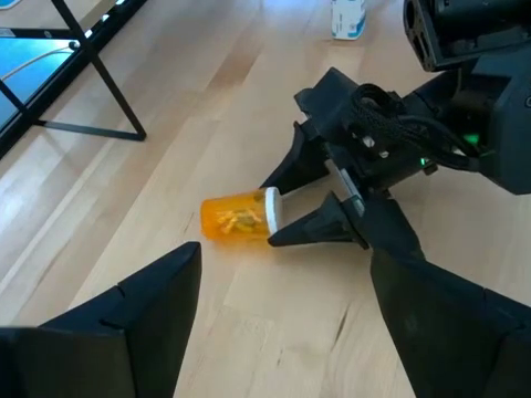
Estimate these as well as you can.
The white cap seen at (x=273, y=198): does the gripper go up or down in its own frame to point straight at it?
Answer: Down.
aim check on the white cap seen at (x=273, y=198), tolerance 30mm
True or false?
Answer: false
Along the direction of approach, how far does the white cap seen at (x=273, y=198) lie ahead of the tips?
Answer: 18.7cm forward.
